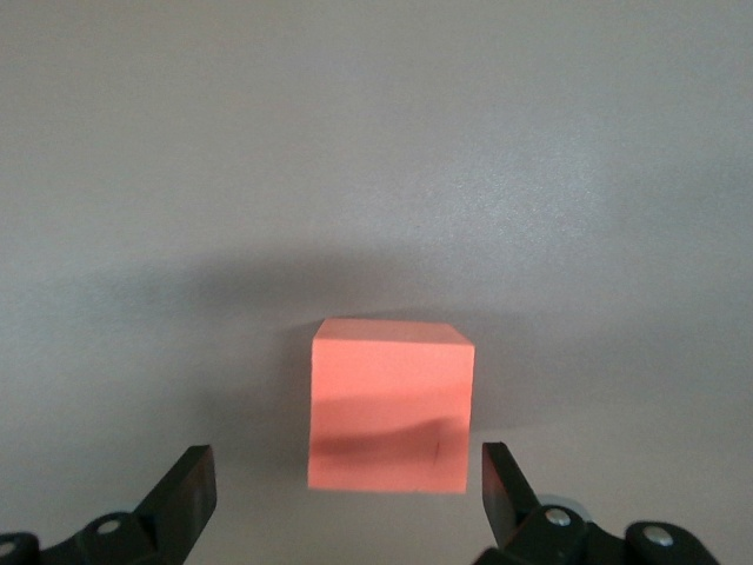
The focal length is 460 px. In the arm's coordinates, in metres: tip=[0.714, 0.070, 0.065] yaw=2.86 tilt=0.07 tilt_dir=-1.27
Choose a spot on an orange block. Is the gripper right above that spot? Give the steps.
Orange block: pixel (392, 406)
Spot straight below the gripper: (352, 436)
Gap right in the image ≈ 0.015 m
Gap up in the image ≈ 0.012 m
Image right, in the arm's axes = (cos(yaw), sin(yaw)) = (cos(2.86), sin(2.86)) = (-0.961, 0.278)
Image up, in the arm's axes = (-sin(yaw), cos(yaw)) = (-0.278, -0.961)
Move = gap right · image right + gap up · image up = 0.015 · (-0.961, 0.278) + 0.012 · (-0.278, -0.961) = (-0.018, -0.007) m
New position = tip + move = (0.714, 0.070) + (-0.018, -0.007) = (0.696, 0.063) m
Distance to move = √((-0.018)² + (-0.007)²) = 0.019 m
Lined up (within 0.02 m)? 0.019 < 0.02, so yes
